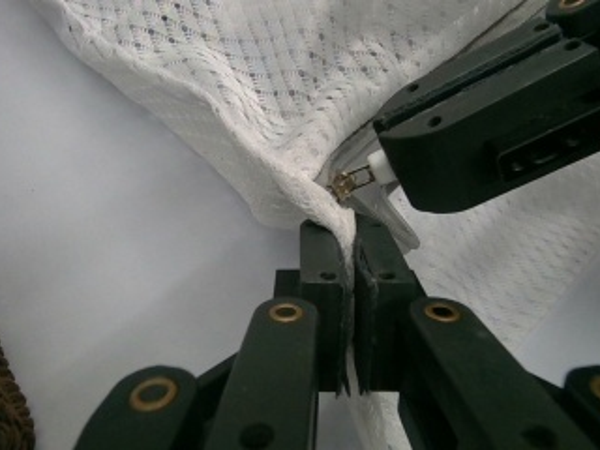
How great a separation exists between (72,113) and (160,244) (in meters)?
0.075

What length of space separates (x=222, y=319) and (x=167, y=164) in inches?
2.62

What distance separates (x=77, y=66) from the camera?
18.0 centimetres

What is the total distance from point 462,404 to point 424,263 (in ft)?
0.295

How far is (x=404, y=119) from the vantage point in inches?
3.22

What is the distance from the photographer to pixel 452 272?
140mm

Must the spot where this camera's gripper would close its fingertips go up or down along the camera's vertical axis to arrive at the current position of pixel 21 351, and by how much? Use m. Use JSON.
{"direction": "down", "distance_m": 0.028}

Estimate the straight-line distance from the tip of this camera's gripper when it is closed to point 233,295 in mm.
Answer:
38

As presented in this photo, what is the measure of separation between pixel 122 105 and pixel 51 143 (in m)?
0.032

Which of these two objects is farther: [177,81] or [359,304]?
[177,81]

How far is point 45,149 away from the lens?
0.152m

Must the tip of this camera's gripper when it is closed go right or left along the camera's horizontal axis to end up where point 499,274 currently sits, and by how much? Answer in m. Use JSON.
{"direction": "right", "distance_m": 0.063}

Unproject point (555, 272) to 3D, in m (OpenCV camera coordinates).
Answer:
(0.096, 0.018, 0.151)

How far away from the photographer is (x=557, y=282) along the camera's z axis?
150 millimetres

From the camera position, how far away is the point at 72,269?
127mm

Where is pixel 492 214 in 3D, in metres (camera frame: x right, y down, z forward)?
(0.073, -0.004, 0.155)

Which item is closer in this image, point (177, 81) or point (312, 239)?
point (312, 239)

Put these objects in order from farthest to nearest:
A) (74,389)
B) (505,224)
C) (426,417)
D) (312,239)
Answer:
1. (505,224)
2. (74,389)
3. (312,239)
4. (426,417)

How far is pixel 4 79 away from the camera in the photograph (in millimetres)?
170

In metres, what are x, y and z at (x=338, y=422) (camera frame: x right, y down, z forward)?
(0.011, 0.054, 0.111)

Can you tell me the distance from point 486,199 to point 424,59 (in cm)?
8.8

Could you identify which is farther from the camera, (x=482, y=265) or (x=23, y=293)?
(x=482, y=265)

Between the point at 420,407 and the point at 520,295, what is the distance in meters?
0.099

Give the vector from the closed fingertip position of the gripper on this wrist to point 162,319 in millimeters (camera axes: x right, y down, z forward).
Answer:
(-51, 21, 9)

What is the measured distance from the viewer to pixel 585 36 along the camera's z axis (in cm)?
8.2

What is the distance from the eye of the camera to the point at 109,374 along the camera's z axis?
112mm

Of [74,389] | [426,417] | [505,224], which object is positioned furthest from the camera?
[505,224]
